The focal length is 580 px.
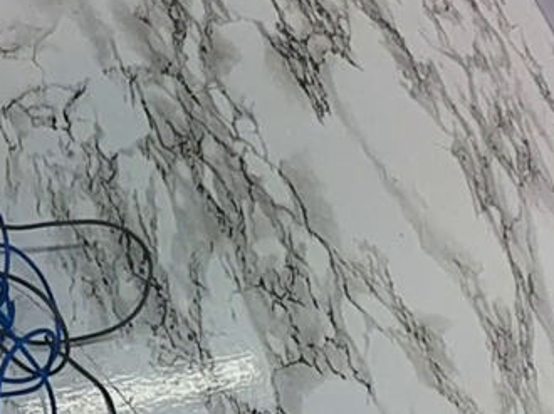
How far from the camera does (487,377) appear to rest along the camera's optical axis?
12.44 inches

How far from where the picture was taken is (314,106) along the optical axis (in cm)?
33.1

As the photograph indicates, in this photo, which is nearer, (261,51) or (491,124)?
(261,51)

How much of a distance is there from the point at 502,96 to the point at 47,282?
1.167 ft

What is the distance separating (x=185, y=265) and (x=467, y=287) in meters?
0.174

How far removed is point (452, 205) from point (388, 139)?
0.188 feet

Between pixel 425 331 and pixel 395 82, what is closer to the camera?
pixel 425 331

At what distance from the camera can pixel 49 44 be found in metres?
0.271

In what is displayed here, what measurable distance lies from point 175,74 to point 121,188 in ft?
0.244

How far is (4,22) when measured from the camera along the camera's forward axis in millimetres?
264

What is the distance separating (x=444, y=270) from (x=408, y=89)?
0.123 metres

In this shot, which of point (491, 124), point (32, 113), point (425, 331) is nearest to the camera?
point (32, 113)

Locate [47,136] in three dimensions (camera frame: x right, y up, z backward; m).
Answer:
(-0.106, 0.033, -0.253)

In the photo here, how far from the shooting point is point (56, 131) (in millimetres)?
255

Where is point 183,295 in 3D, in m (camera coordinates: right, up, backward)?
(-0.041, -0.040, -0.254)

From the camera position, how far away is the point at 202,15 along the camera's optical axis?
321mm

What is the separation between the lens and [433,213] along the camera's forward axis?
0.341 meters

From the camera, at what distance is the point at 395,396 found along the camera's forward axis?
284 millimetres

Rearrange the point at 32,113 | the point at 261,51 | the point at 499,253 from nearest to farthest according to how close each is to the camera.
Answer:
the point at 32,113 → the point at 261,51 → the point at 499,253

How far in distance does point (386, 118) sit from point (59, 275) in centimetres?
21.9

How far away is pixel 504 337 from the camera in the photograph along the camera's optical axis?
0.333 m

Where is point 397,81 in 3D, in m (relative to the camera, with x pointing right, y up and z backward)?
(0.080, 0.082, -0.371)
